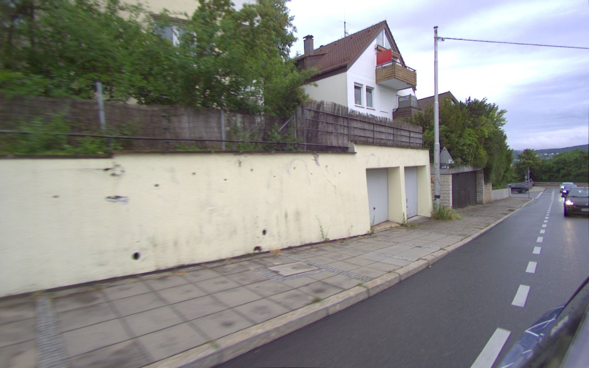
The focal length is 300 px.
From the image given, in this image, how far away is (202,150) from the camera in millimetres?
5131

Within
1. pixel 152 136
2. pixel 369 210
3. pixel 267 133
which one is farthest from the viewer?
pixel 369 210

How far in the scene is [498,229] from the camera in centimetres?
1043

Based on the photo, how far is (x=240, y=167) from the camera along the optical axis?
226 inches

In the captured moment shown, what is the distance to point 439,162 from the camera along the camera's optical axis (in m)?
13.6

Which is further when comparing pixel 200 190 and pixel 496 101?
pixel 496 101

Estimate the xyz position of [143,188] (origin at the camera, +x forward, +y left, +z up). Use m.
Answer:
(4.54, 2.20, -0.11)

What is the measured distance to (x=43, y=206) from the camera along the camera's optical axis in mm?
3769

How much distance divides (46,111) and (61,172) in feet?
3.13

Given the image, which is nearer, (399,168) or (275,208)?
(275,208)

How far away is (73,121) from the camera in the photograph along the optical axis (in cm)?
439

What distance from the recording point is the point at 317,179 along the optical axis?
7329 millimetres

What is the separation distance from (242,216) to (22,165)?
320 centimetres

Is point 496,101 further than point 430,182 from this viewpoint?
Yes

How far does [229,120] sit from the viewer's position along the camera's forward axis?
6164 mm

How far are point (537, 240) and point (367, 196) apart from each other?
463cm

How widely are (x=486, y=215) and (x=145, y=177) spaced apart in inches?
615

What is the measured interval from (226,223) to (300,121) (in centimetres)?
326

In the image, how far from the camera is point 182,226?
492 cm

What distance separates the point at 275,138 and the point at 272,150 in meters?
0.73

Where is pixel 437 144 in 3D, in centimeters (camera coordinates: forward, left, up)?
(1360, -658, 155)

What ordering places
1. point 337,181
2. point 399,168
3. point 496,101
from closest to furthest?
point 337,181 < point 399,168 < point 496,101

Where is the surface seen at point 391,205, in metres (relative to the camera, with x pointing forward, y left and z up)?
(11.51, -3.81, -0.93)
